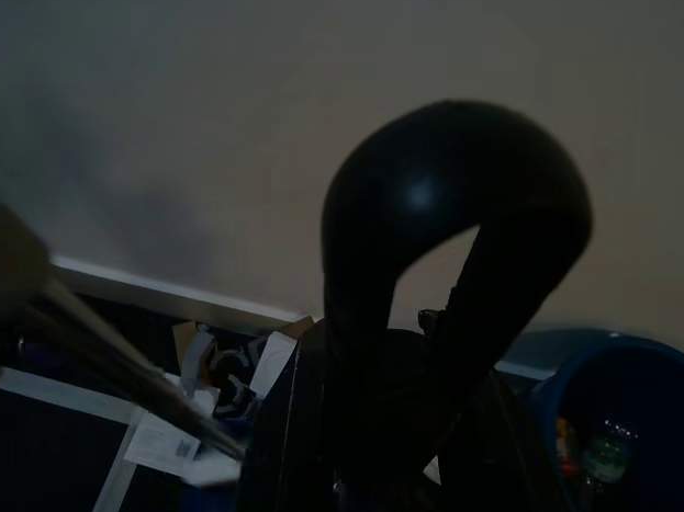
est. distance the spot at <209, 353> to the spot at <683, 326> (m): 0.594
camera depth of the spot at <243, 409> (m): 0.629
the spot at <210, 170> z-depth (m): 0.421
measured distance the spot at <428, 13> to the spot at <210, 170> (m): 0.241
the spot at <153, 469> distance to camera (m): 0.586
estimated depth of the spot at <401, 32> (m): 0.287
